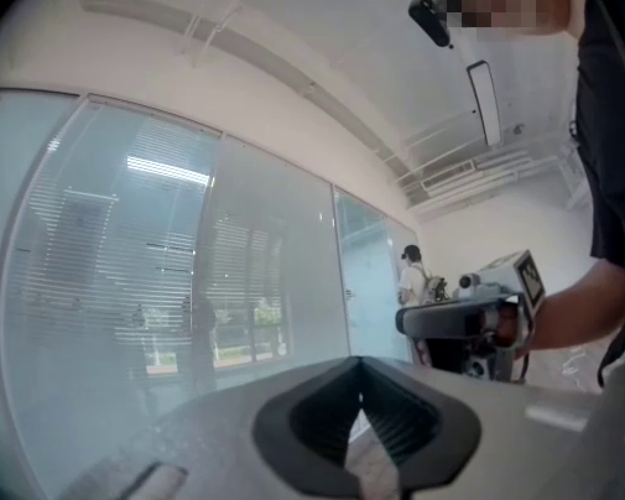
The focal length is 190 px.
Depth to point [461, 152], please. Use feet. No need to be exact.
7 ft.
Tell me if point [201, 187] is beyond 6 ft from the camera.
No.
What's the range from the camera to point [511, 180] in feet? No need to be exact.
6 ft.
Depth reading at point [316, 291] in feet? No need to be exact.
4 ft.
